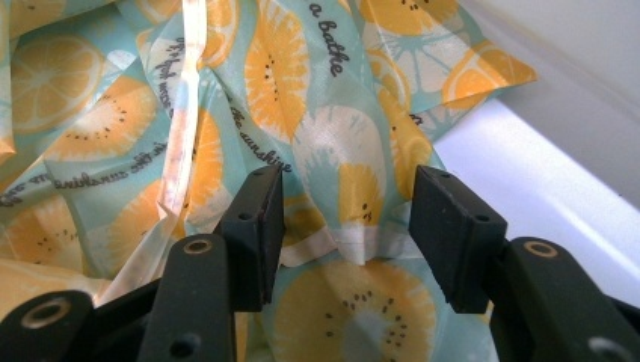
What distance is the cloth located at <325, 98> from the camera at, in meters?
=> Depth: 0.090 m.
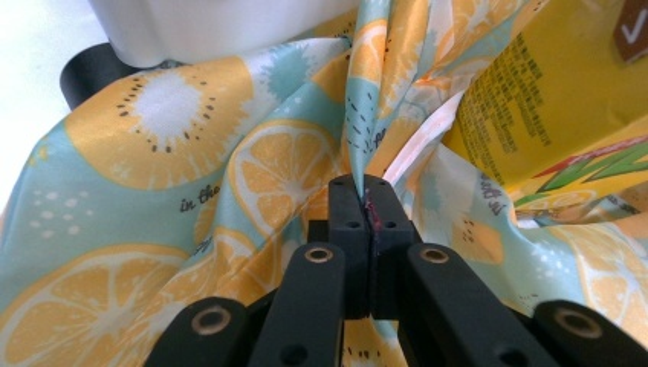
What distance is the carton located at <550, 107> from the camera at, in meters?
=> Depth: 0.086 m.
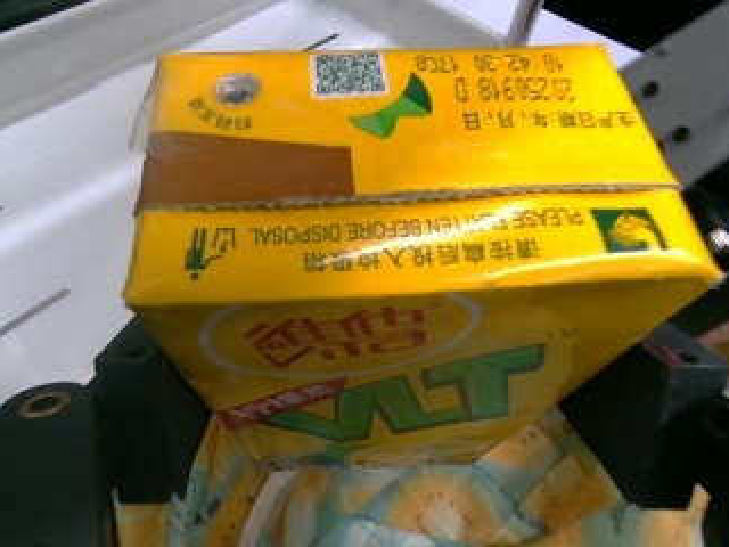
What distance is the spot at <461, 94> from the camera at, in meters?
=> Depth: 0.065 m.
